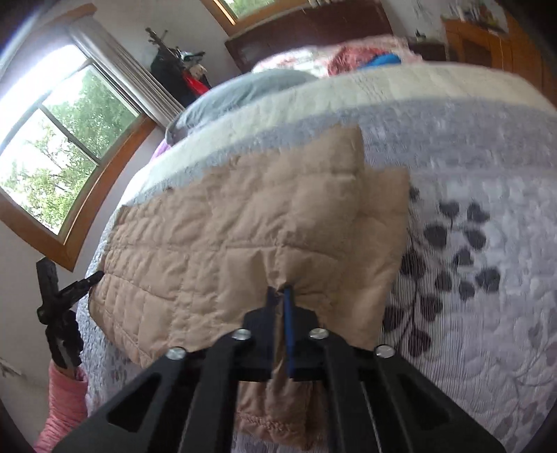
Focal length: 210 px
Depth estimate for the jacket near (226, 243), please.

177 millimeters

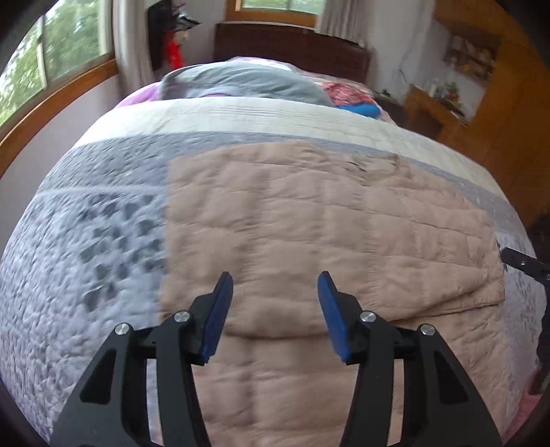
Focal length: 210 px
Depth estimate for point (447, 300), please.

183 millimeters

